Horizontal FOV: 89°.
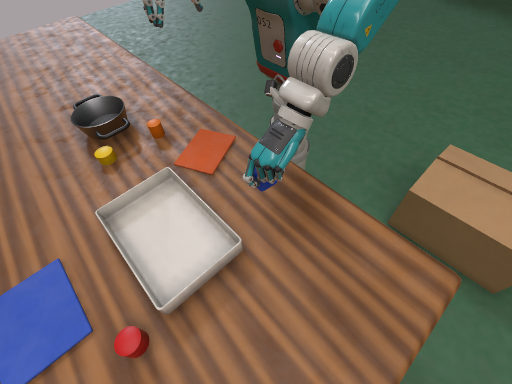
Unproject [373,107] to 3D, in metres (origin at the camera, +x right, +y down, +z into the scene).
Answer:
(0.881, -0.633, 1.954)

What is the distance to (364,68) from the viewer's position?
2.293 metres

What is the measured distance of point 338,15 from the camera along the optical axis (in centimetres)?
27.4

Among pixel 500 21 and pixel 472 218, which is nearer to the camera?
pixel 472 218

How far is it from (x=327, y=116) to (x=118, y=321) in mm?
1854

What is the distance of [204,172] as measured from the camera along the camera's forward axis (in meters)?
0.567

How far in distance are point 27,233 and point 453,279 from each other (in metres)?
0.758

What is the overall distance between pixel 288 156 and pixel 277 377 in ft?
0.949

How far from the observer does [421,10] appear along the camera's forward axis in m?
2.969

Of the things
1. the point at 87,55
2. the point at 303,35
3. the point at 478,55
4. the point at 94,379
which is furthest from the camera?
the point at 478,55

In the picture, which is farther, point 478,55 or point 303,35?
point 478,55

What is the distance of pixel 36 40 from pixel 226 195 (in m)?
1.186

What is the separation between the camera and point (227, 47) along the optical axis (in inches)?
106.20

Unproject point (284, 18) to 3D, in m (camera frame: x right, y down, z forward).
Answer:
(0.062, -0.379, 0.569)

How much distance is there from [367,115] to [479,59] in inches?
52.43

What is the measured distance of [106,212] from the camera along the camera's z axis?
0.500 m

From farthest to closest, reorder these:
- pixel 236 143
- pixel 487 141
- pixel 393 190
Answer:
pixel 487 141
pixel 393 190
pixel 236 143

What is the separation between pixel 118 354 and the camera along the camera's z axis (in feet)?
1.130

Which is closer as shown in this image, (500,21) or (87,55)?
(87,55)

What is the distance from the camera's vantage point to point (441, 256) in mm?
1218

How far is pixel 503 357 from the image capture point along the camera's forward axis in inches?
38.98

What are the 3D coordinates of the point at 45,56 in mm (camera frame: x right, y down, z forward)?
(-789, -508, 977)

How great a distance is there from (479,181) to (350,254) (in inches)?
39.87
